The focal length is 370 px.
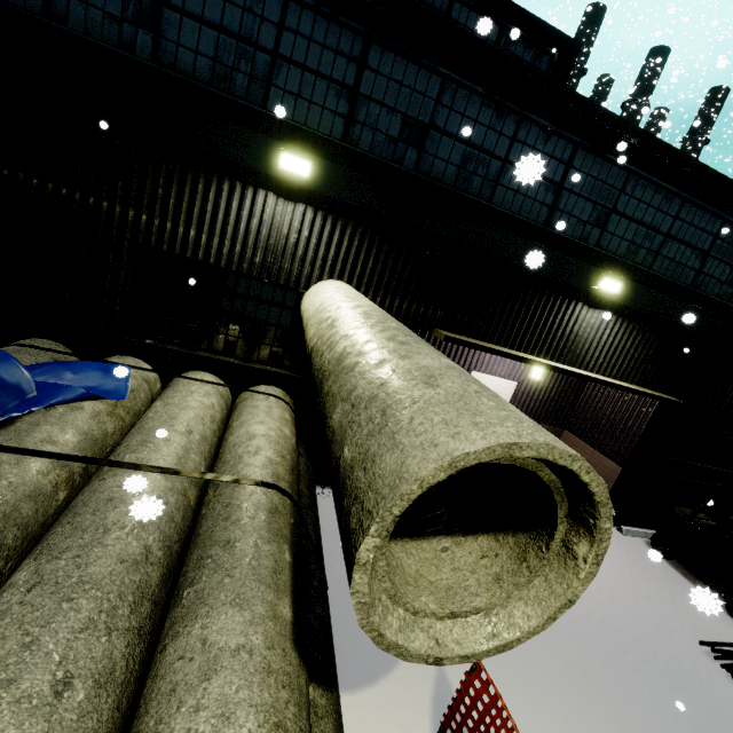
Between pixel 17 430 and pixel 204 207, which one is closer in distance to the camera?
pixel 17 430

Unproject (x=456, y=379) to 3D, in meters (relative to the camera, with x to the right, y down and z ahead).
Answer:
(0.44, 0.06, 1.79)

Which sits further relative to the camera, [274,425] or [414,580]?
[274,425]

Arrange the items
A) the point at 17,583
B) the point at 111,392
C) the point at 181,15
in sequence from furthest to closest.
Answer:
1. the point at 181,15
2. the point at 111,392
3. the point at 17,583

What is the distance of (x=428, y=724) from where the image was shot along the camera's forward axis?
385 centimetres

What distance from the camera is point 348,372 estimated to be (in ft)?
7.37

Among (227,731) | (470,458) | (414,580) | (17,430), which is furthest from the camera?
(17,430)

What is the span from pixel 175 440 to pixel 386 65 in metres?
5.96

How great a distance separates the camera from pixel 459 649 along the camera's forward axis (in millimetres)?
1535

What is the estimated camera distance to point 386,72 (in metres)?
5.46

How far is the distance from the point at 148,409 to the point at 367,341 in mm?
3777

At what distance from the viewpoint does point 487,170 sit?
621cm

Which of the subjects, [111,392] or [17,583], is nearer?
[17,583]

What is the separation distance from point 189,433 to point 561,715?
5.56 meters

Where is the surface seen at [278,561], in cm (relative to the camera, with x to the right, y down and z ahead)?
(-72, 160, 300)

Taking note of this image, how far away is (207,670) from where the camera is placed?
2119 mm

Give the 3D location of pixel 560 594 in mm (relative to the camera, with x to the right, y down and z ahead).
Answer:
(831, 978, 1568)

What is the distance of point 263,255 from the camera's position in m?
5.80

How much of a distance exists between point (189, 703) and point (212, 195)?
18.6 ft

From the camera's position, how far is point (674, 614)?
22.3 ft

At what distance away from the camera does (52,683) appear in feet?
6.09

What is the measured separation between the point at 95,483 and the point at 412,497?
3336mm

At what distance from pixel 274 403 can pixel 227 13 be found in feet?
17.6
